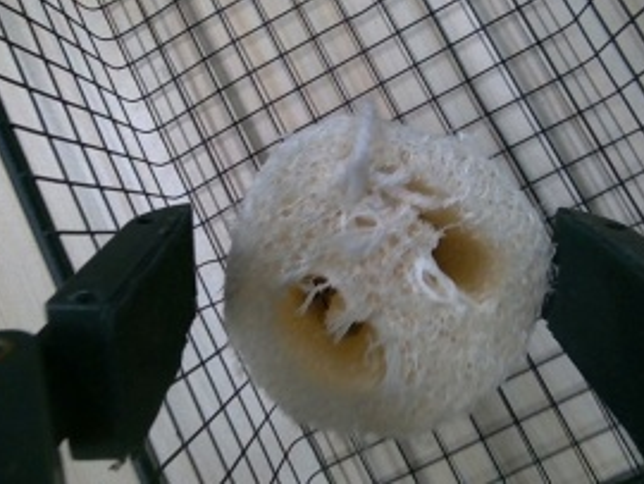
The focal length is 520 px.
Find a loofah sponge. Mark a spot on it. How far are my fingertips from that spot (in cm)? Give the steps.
Where the fingertips would meet: at (359, 227), depth ≈ 11.2 cm
Loofah sponge: at (392, 251), depth ≈ 7.8 cm
Forward = object depth - fingertip depth = 7.8 - 11.2 = -3.4 cm
Right of the fingertips ≈ 0.2 cm
Down from the fingertips ≈ 0.2 cm
Straight-line distance = √(forward² + right² + down²) = √((-3.4)² + 0.2² + 0.2²) = 3.4 cm
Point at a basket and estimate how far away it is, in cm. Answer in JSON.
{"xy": [440, 13], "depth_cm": 17.6}
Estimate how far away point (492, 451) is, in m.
0.165
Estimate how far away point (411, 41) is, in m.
0.176
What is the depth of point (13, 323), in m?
0.192
